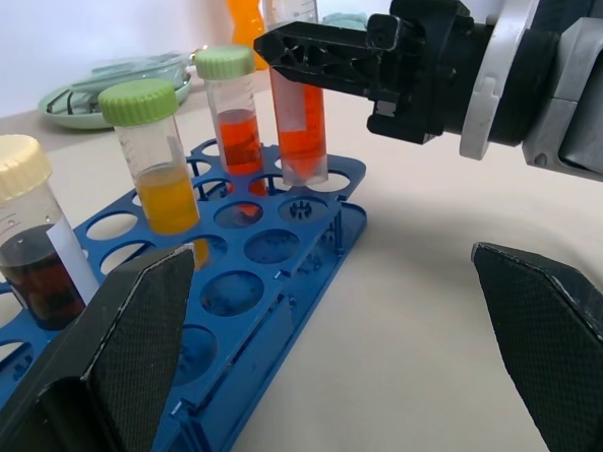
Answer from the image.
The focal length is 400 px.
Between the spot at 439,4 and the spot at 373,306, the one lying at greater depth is the spot at 373,306.
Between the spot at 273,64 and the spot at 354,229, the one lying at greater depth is the spot at 354,229.
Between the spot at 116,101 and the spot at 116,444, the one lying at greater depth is the spot at 116,101.
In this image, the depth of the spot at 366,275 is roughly 9.5 inches.
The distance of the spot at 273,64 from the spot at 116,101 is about 3.1 inches.
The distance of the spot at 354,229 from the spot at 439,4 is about 5.8 inches.
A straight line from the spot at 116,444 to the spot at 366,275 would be 7.6 inches long.
